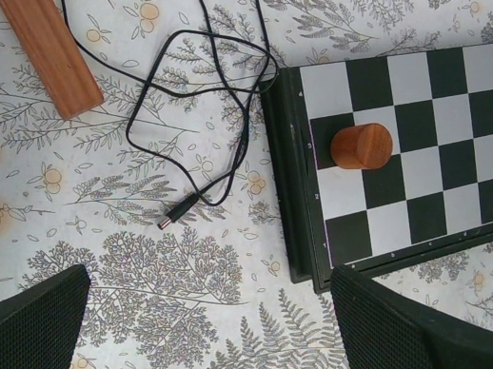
Moving the wooden block @ x=68, y=80 over to the wooden cylinder @ x=362, y=142 requires a horizontal shift in the frame to the right.
the on-screen vertical direction for getting the wooden cylinder @ x=362, y=142 to the wooden block @ x=68, y=80 is up
